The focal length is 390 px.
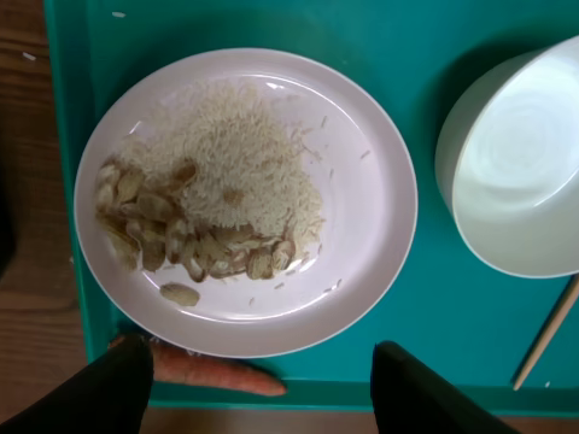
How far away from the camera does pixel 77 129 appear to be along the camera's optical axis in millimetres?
193

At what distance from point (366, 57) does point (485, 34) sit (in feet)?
0.202

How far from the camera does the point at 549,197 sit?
244 mm

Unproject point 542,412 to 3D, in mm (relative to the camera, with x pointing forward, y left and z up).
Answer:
(322, -200, -156)

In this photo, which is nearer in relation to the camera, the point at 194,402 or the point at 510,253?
the point at 510,253

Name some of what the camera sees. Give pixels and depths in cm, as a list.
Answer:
- plate (364,229): 24.1 cm
- teal tray (239,25): 19.1 cm

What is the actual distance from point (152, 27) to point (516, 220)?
0.233 metres

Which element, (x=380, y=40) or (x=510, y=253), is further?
(x=510, y=253)

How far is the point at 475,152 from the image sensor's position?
8.90 inches

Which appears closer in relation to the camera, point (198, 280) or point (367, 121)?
point (367, 121)

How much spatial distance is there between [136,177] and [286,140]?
0.270 feet

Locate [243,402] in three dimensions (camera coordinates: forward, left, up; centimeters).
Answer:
(28.8, 3.5, -13.8)

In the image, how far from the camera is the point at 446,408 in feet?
0.209

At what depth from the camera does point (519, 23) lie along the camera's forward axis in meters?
0.205

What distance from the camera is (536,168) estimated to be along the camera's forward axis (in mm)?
236

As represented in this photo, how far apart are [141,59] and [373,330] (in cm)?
22.8

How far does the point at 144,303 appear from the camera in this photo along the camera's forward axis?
24.0cm

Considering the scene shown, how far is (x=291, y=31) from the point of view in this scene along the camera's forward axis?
195 millimetres
